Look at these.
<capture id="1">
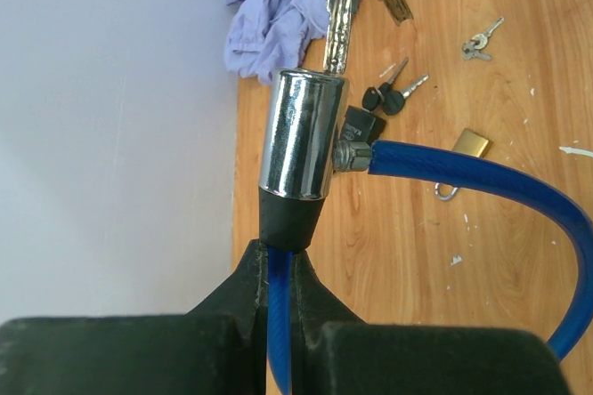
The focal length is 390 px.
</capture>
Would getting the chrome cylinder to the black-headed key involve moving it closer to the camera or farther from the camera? Farther
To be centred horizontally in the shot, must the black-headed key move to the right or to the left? Left
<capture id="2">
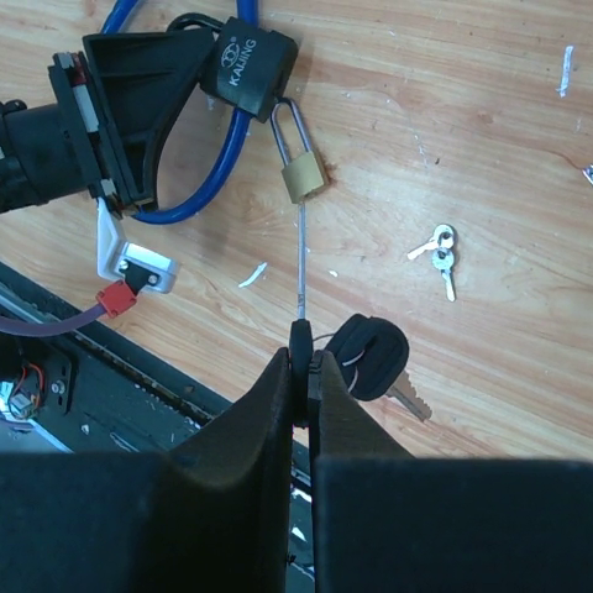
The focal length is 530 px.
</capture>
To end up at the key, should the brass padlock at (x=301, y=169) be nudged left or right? Right
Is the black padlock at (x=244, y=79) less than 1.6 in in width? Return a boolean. False
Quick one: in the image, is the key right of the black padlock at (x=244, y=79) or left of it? Right
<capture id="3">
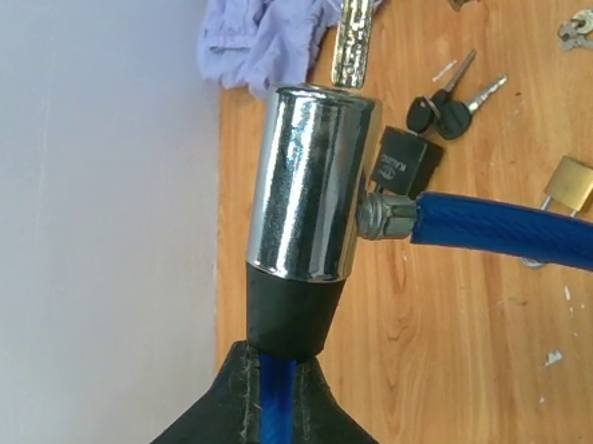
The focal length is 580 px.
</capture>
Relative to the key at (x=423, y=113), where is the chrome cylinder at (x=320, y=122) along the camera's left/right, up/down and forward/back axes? 4.2 in to the left / 4.4 in down / 13.9 in back
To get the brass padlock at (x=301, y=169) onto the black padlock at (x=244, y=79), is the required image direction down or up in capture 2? Up
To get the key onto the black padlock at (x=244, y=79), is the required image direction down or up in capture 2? Up
